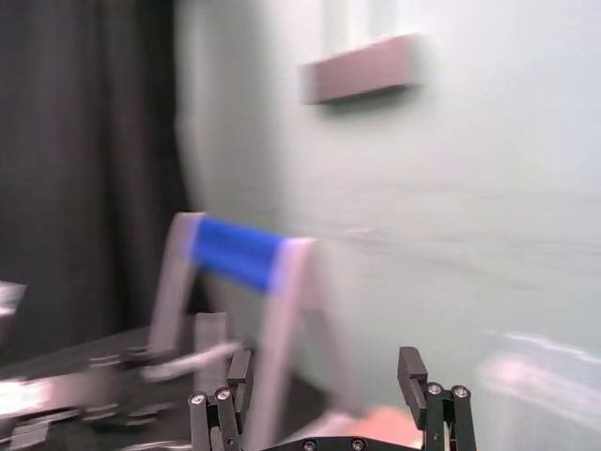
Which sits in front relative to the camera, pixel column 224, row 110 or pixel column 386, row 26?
Pixel column 386, row 26.
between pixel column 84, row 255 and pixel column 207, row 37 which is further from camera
Pixel column 207, row 37.
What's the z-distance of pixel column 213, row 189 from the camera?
1357mm.
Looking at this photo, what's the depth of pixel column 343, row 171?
851mm.
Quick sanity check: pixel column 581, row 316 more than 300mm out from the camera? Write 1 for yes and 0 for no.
1
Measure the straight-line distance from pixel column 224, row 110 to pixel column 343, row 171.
569mm.
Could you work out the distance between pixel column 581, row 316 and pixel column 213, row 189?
1140mm.
